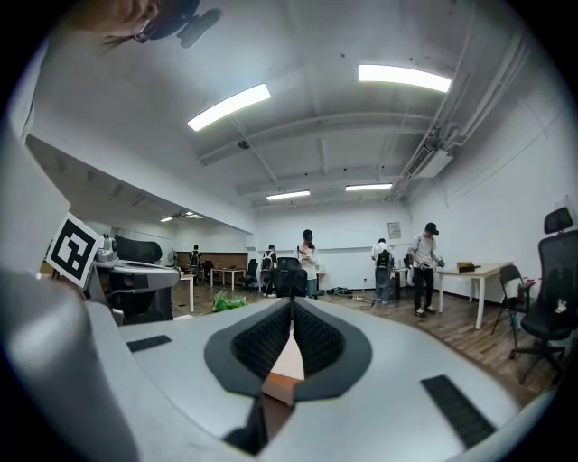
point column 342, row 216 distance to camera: 14.3 feet.
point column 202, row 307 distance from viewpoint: 8.2 feet.
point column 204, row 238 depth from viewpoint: 18.7 feet.
